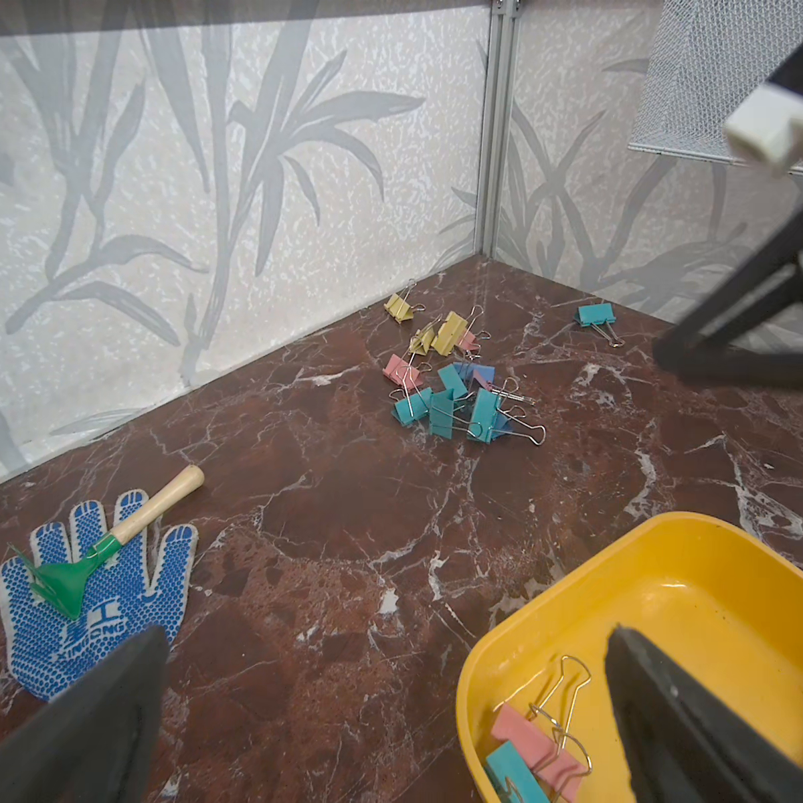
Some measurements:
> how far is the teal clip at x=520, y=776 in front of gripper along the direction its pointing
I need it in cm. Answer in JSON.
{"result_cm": 7.3}
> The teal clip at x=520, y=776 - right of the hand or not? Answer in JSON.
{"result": true}
